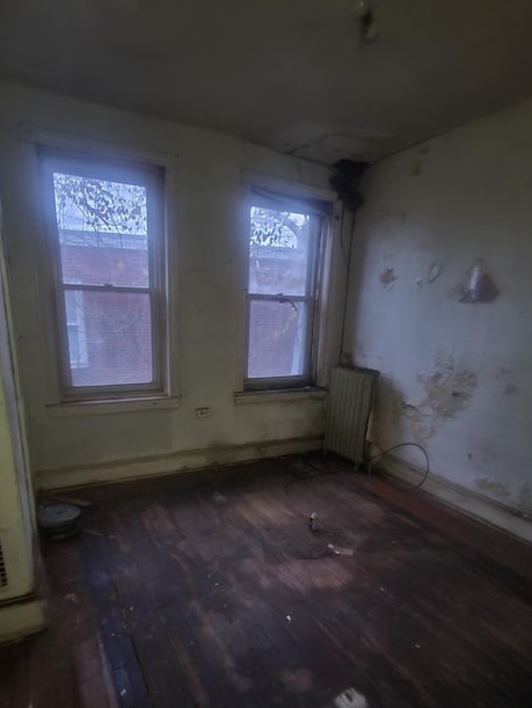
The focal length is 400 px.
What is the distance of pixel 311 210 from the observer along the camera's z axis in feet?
11.5

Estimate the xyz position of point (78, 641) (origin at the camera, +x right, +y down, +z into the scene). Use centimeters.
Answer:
(-74, 114, 139)

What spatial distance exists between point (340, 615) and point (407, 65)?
262cm

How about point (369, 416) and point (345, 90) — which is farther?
point (369, 416)

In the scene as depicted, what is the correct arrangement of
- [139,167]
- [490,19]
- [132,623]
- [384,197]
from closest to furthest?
[132,623] → [490,19] → [139,167] → [384,197]

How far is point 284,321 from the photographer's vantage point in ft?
11.6

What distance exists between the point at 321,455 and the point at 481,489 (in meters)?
1.35

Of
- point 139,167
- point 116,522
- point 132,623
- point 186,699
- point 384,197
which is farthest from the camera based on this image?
point 384,197

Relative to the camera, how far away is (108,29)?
6.33 ft

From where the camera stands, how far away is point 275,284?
342cm

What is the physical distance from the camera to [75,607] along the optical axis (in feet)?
5.14

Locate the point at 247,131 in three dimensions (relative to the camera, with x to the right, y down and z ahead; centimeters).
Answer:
(-14, -148, 296)

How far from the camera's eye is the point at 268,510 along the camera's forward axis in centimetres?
251

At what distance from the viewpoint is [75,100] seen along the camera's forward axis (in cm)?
252

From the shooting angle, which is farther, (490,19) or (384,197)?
(384,197)

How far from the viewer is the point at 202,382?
3039 mm

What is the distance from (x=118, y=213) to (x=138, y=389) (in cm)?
118

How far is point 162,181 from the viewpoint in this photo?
2833 mm

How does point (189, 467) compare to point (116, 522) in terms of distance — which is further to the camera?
point (189, 467)

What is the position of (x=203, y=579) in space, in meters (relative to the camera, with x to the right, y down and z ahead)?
(-0.31, 1.12, 1.80)

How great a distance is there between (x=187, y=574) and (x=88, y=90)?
2.70 metres

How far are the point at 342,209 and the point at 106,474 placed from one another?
286 cm

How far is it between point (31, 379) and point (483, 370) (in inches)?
113
